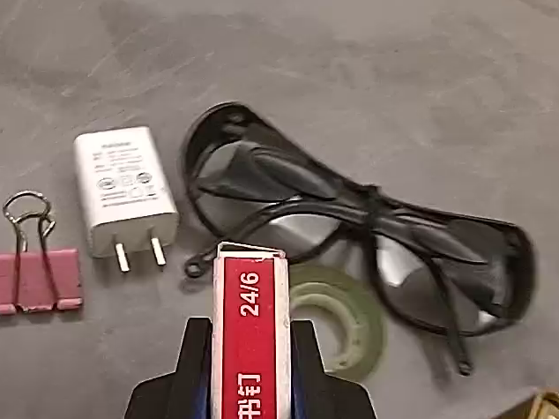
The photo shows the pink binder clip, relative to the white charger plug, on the left.
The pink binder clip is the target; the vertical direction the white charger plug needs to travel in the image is down.
